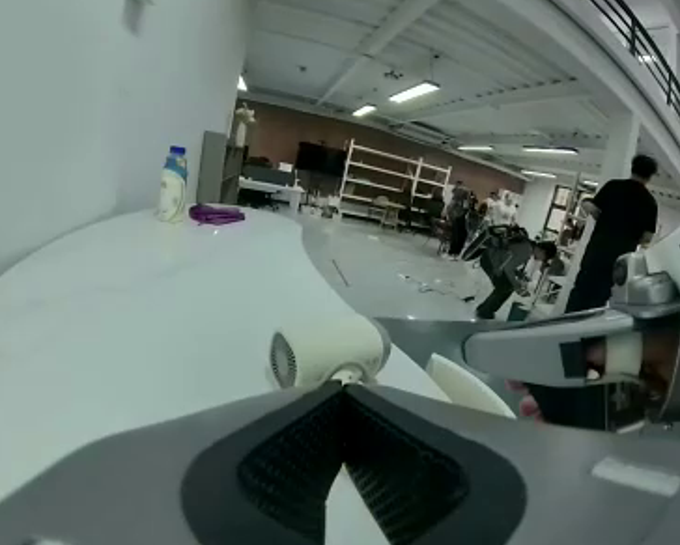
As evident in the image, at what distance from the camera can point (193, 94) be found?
1035 mm

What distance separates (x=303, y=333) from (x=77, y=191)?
23.49 inches

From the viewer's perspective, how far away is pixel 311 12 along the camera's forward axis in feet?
7.465

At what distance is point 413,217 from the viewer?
5167 millimetres

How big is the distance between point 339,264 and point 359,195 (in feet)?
6.555

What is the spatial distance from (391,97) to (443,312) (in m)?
3.167

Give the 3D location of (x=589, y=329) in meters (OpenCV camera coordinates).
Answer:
(0.132, 0.033, 0.122)

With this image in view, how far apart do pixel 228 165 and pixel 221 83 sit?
549mm

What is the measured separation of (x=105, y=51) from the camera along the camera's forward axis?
0.384 m

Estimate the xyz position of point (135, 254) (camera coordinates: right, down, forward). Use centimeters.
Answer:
(-38.2, -2.6, 45.9)

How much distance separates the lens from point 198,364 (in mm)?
282

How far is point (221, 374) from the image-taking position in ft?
0.922

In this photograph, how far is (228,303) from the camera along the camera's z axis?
41.0cm

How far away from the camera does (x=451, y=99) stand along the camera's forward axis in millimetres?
4000

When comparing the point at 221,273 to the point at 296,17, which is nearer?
the point at 221,273

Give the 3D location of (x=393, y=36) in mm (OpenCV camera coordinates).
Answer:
(552, -2374, 2261)

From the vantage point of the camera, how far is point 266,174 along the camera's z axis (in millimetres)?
4392

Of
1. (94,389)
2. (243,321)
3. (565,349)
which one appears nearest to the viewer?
(565,349)

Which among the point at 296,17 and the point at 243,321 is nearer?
the point at 243,321

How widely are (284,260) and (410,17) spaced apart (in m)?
2.606

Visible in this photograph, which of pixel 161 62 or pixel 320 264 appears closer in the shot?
pixel 161 62

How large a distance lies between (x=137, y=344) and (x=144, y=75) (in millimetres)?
781

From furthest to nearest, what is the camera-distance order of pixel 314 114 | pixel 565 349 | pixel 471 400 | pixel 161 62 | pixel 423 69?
pixel 314 114 > pixel 423 69 > pixel 161 62 > pixel 471 400 > pixel 565 349
